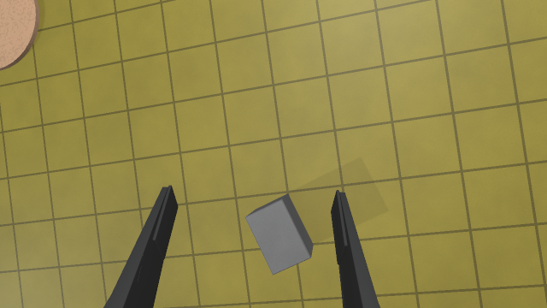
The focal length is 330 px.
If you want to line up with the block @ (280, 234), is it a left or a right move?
Pretty sure it's right.
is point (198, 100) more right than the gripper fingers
nope
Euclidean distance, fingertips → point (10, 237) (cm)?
I'd put it at 29.3 centimeters.
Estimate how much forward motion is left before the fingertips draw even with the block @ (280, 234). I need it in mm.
Approx. 37 millimeters.
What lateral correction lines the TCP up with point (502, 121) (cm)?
Just about 16.9 centimeters to the right.
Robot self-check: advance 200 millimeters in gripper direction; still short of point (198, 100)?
nope
